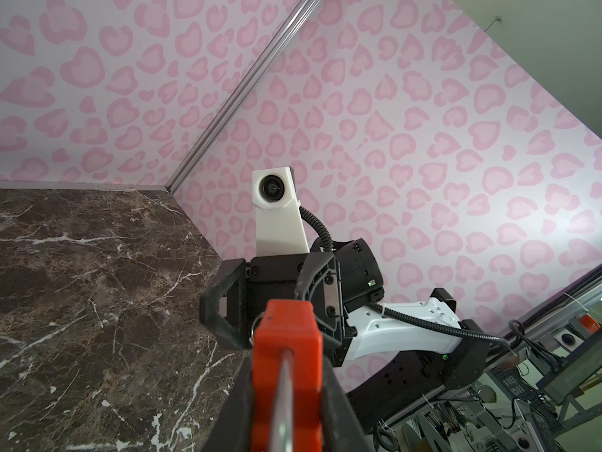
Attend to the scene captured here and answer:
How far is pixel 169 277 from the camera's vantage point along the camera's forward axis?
0.59 m

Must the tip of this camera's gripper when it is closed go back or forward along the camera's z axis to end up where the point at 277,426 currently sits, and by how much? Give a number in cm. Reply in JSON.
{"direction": "back", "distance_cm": 3.5}

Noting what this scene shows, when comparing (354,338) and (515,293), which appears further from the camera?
(515,293)

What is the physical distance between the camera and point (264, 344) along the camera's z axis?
0.08 metres

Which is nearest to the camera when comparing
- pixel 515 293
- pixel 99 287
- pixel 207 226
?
pixel 99 287

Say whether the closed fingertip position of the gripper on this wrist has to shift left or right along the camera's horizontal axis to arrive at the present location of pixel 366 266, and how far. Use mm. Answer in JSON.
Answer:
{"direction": "right", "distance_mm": 78}

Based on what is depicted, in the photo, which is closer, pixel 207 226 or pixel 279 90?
pixel 279 90

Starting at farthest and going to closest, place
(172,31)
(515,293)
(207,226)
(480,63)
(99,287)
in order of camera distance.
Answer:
1. (207,226)
2. (515,293)
3. (480,63)
4. (172,31)
5. (99,287)

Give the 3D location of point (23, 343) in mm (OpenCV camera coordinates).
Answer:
(-378, 150, 317)

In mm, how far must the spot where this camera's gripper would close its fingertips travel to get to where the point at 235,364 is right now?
563

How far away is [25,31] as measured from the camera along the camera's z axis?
1.120 feet

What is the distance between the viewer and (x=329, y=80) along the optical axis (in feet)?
2.50

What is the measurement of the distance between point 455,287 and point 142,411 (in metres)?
0.80

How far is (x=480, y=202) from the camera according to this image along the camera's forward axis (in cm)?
72.7

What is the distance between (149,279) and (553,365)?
857 millimetres

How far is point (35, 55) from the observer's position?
1.204ft

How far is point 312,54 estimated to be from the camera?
0.76m

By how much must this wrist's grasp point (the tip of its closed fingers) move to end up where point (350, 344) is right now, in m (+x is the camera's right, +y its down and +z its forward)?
(0.066, 0.083, 0.218)

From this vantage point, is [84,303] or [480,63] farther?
[480,63]

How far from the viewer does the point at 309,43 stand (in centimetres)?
75.7

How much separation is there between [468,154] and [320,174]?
0.41 m

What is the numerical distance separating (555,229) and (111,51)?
108.2 cm

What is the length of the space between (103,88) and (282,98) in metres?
0.47

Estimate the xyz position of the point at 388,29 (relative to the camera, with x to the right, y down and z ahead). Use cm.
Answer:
(24.0, -50.5, 71.5)

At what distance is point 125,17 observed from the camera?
42.8 centimetres

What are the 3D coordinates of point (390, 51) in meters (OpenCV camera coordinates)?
(0.246, -0.454, 0.722)

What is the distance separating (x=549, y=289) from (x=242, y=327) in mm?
875
